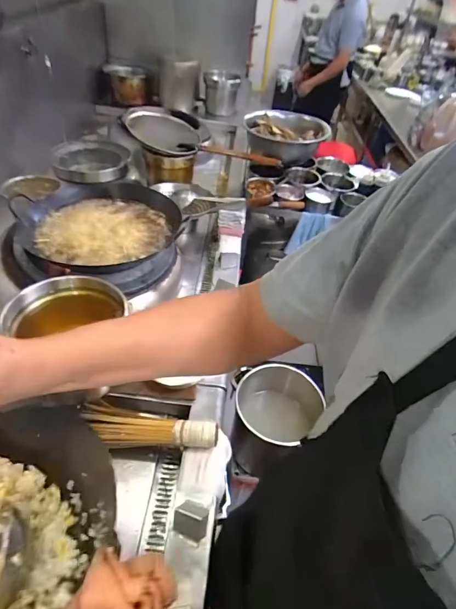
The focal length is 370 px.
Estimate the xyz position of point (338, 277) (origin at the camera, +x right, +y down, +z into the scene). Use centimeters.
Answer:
(9.2, -2.2, 30.6)

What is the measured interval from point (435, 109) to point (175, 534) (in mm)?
1904

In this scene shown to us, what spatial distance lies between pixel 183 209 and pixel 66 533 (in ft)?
3.40

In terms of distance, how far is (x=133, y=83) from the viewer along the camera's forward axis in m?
2.06

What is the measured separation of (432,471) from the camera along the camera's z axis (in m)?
0.20

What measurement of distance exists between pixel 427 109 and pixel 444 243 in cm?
191.2

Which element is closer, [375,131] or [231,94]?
[231,94]

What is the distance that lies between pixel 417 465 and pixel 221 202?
1.20 metres

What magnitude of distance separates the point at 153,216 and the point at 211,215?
0.928 feet

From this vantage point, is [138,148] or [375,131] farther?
[375,131]

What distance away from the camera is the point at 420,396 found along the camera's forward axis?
209 millimetres

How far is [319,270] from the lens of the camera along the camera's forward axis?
320 mm

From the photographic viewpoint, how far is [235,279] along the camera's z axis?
1.13m

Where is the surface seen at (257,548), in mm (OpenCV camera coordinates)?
(31, 261, 394)

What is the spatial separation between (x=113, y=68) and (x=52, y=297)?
5.604ft

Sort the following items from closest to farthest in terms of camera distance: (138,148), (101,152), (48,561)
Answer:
(48,561) → (101,152) → (138,148)

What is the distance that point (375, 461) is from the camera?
265mm

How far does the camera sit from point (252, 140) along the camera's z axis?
57.98 inches

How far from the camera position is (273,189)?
1.42 m

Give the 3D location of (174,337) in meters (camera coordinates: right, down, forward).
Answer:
(-0.051, 0.032, 0.354)

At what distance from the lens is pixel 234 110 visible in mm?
2142

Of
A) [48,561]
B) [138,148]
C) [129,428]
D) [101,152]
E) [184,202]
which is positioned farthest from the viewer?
[138,148]

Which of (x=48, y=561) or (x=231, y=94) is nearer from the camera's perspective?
(x=48, y=561)
